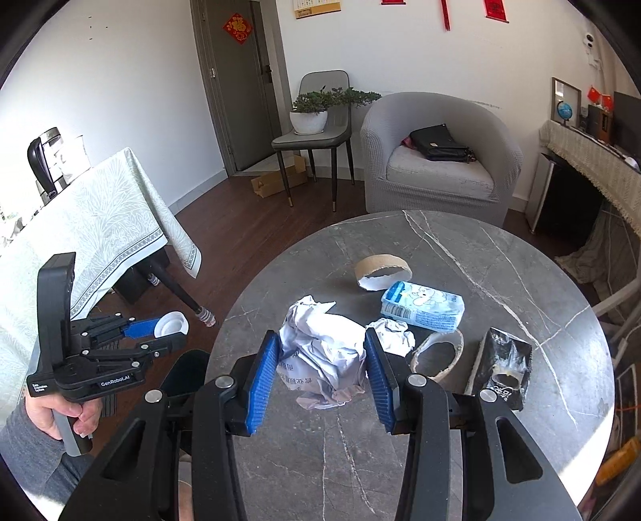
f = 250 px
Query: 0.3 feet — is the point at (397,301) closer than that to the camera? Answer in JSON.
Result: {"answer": false}
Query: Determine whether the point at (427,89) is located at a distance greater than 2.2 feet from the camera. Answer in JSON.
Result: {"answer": true}
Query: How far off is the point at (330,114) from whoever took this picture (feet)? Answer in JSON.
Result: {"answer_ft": 4.3}
